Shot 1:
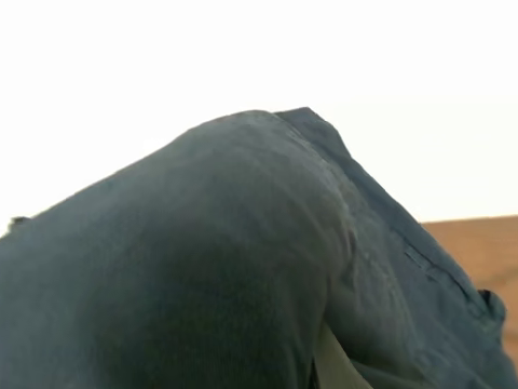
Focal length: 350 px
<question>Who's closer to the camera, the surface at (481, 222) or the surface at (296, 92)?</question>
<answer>the surface at (296, 92)</answer>
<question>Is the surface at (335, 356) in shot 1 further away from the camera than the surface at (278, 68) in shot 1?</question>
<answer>no</answer>
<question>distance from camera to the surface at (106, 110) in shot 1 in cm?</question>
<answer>27.1cm</answer>
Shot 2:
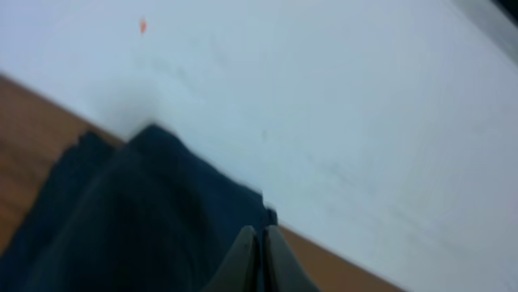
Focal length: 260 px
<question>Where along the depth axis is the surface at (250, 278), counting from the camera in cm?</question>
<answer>6.5cm</answer>
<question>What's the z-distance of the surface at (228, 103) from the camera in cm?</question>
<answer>31.1cm</answer>
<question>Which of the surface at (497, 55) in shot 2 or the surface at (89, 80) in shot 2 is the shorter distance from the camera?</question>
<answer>the surface at (497, 55) in shot 2</answer>
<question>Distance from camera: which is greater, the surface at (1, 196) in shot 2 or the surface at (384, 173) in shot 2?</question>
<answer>the surface at (384, 173) in shot 2</answer>
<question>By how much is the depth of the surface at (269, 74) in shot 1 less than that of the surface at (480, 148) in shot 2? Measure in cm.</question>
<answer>5.3cm</answer>
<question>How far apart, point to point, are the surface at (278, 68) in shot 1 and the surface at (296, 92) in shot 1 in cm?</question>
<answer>2.2cm</answer>
